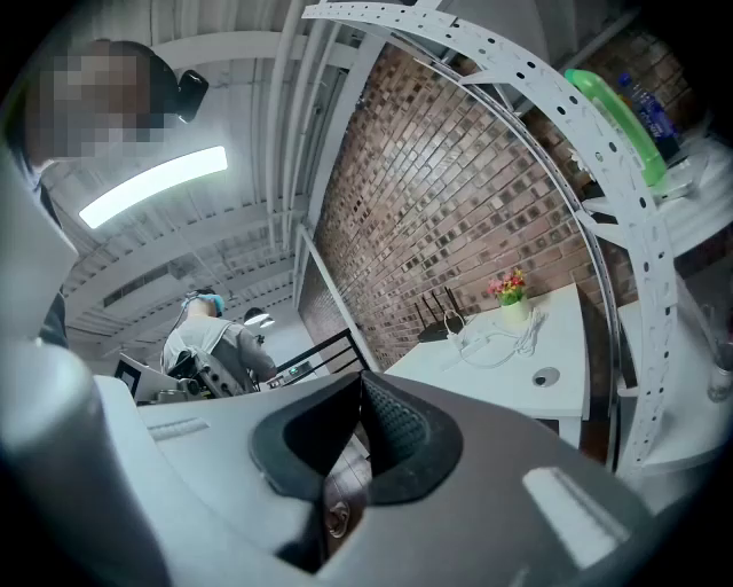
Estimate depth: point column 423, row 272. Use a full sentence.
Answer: Point column 423, row 272 lies at roughly 42.2 inches from the camera.
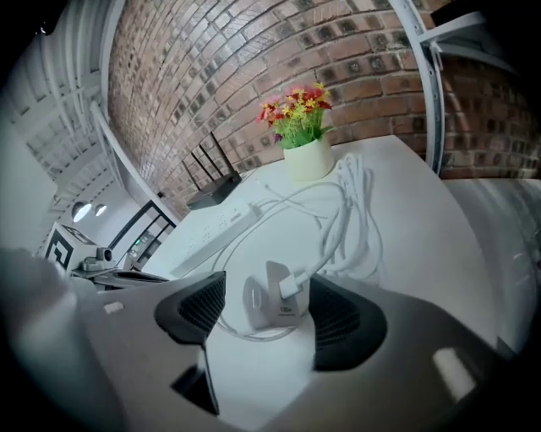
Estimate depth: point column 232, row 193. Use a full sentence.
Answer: Point column 232, row 193 lies at roughly 17.3 inches from the camera.
